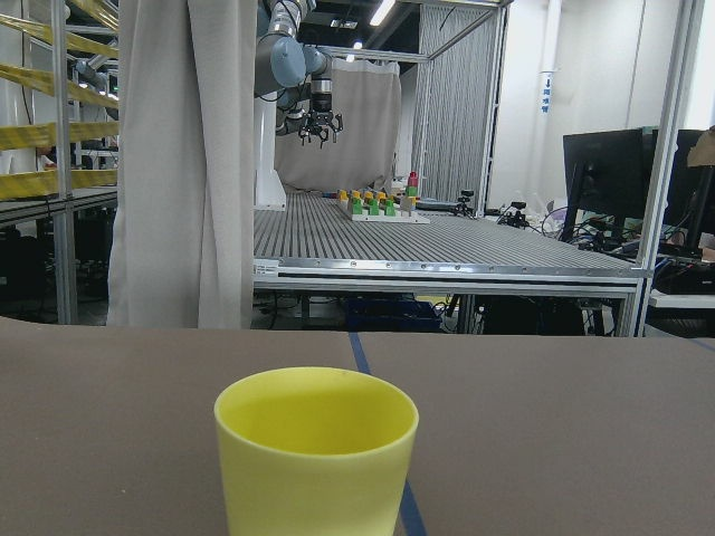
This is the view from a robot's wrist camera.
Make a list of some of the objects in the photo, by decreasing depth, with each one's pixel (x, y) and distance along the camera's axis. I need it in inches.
- gray curtain: [182, 249]; 41.2 in
- yellow cup: [304, 451]; 9.6 in

